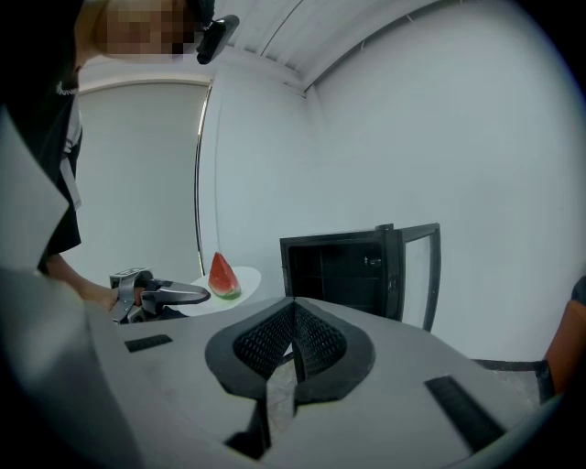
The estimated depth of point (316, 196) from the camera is 1202 mm.
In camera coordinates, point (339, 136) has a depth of 1074 mm.
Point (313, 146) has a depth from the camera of 1251 mm.
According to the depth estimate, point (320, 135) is 1205 mm from the camera.
